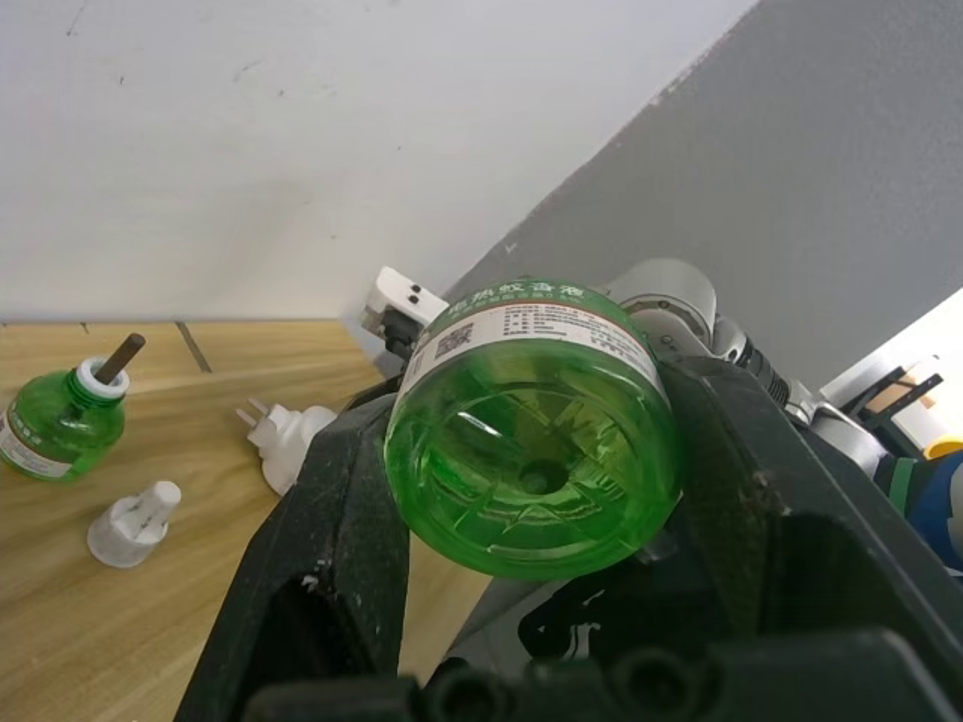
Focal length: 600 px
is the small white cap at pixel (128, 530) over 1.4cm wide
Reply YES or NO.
YES
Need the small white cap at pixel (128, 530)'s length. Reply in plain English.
Somewhere around 4.2cm.
